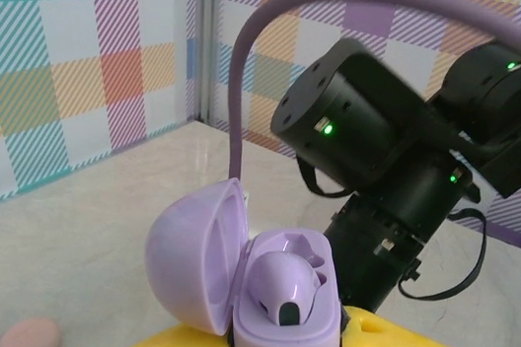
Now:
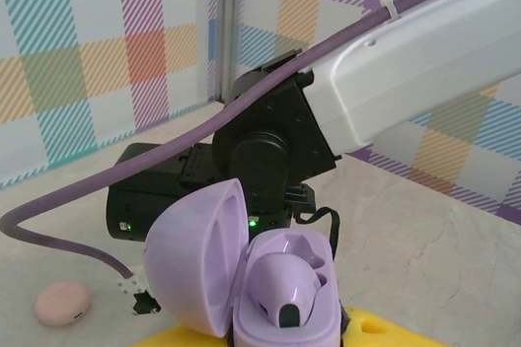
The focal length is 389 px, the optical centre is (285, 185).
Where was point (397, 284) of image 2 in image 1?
[384, 307]
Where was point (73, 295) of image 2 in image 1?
[42, 333]
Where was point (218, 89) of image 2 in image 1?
[197, 108]
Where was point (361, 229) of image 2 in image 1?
hidden
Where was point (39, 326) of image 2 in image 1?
out of view
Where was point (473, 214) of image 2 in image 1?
[456, 231]
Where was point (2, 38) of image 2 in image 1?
out of view
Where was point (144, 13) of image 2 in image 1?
[120, 32]
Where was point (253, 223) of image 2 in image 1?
hidden
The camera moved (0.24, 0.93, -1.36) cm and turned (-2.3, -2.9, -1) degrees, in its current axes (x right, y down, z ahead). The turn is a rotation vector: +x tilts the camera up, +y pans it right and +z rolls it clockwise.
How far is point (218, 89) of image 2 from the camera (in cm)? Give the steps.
Same point in image 1: (197, 108)
Lens distortion: small
With the camera's turn undone = (197, 108) rotated by (2.3, 2.9, 1) degrees = (218, 91)
Disparity in y = 91 − 89 = 2 px, too small to triangulate
Estimated depth ≈ 92.6 cm
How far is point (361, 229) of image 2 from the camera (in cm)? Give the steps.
Same point in image 1: hidden, so can't triangulate
Estimated depth ≈ 57.6 cm
